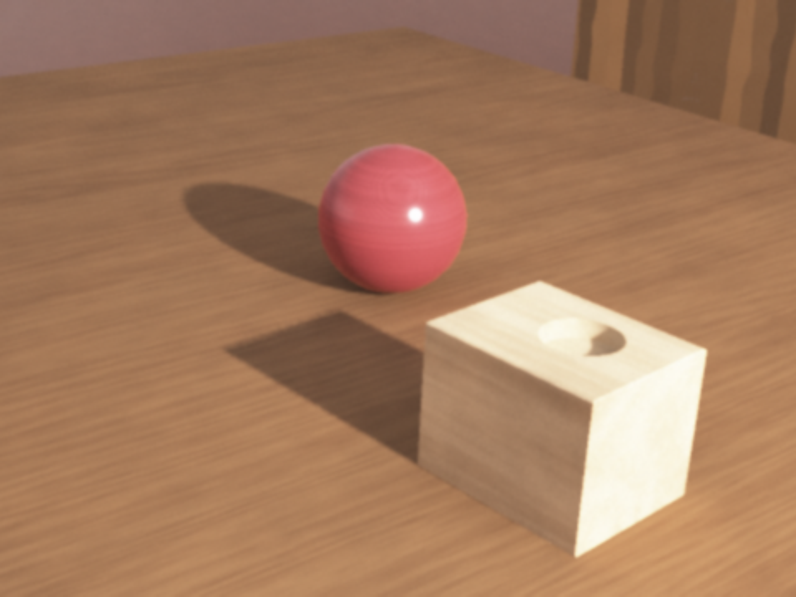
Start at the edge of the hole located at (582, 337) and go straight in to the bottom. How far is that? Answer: 6 mm
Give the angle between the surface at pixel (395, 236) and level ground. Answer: 82 deg
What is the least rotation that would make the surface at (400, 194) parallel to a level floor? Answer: 51 deg
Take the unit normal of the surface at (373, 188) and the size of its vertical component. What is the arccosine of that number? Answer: 48 deg
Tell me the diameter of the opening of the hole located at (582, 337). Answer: 24 mm
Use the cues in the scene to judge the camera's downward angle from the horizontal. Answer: 24 deg
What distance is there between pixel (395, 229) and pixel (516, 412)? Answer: 135 mm
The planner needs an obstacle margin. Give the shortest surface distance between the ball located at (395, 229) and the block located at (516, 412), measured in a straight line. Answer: 80 mm
